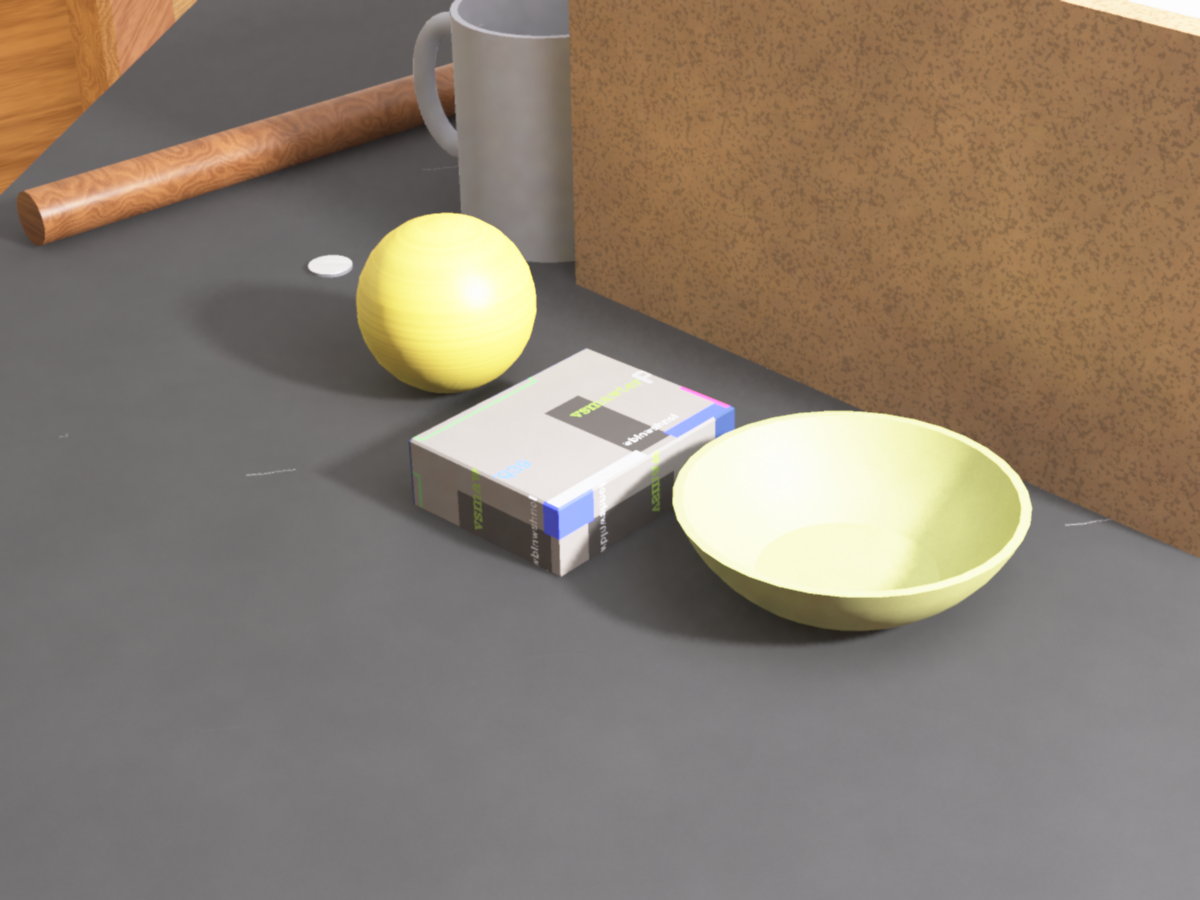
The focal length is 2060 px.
1. Can you see whether the coin or the ball near <446, 303> is farther from the camera?
(a) the ball (b) the coin
(b)
2. Find the true width of the ball near <446, 303>.
(a) 6.5 cm (b) 9.8 cm
(a)
3. What's the grasp width for the box near <565, 459>?
(a) 32.4 cm (b) 17.8 cm (c) 9.8 cm (d) 5.4 cm
(c)
